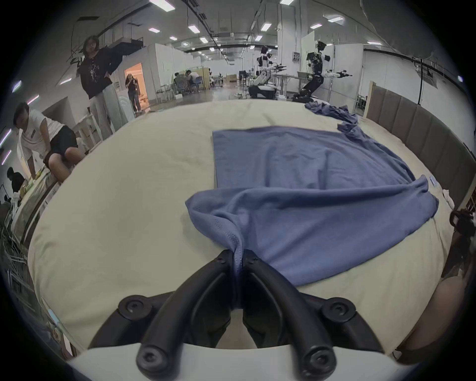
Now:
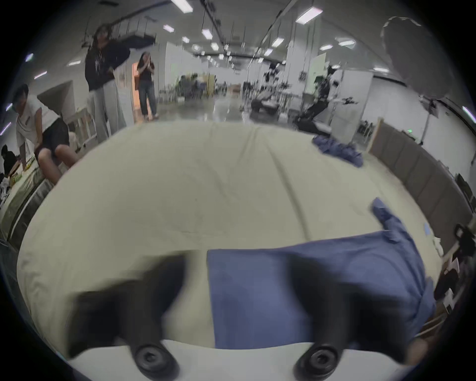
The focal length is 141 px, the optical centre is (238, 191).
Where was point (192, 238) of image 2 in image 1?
[191, 162]
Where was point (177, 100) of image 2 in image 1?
[175, 97]
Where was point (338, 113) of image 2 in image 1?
[335, 88]
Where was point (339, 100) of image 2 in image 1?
[333, 74]
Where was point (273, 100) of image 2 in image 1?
[270, 84]
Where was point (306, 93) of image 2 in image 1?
[301, 72]
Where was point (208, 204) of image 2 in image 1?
[206, 143]
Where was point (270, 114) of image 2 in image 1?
[268, 98]
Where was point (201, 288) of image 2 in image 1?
[196, 190]
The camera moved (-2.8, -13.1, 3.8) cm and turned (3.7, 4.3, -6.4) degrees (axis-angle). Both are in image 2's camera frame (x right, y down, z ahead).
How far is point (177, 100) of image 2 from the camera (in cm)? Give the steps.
Same point in image 1: (175, 97)
Lens distortion: too large to triangulate
Depth ≈ 466.6 cm
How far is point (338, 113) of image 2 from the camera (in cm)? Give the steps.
Same point in image 1: (335, 88)
Lens distortion: too large to triangulate
Depth ≈ 237.4 cm
